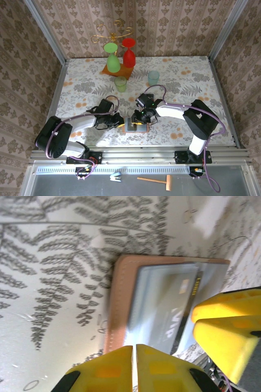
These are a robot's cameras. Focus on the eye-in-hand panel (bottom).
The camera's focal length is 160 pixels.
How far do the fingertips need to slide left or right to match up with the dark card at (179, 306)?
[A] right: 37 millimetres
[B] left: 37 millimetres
A
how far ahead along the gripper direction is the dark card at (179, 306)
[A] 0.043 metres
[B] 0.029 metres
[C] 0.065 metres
A
